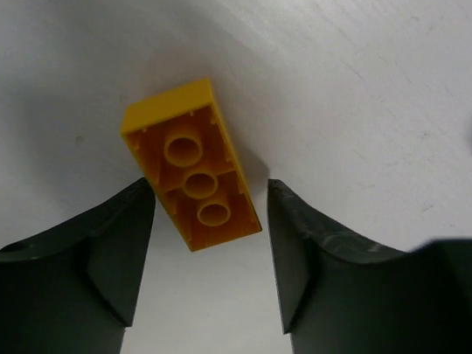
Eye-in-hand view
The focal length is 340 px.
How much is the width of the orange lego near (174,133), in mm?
around 31 millimetres
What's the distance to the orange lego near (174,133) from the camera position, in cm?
around 11 centimetres
